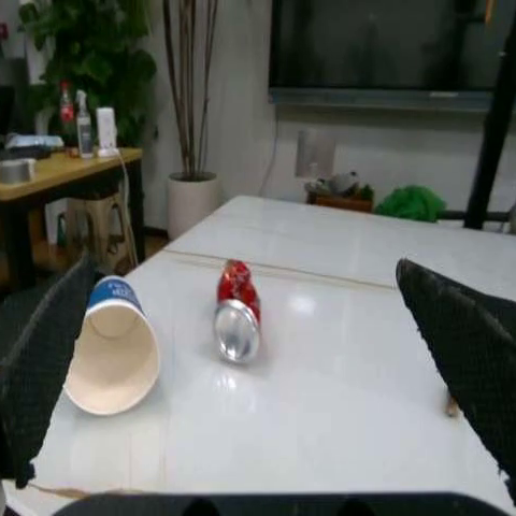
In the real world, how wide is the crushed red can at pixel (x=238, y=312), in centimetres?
4.8 cm
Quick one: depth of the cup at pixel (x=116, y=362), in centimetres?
34.2 cm
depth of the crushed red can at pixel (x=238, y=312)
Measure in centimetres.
36.8 cm
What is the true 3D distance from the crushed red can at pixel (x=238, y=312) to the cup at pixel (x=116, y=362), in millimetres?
129 mm
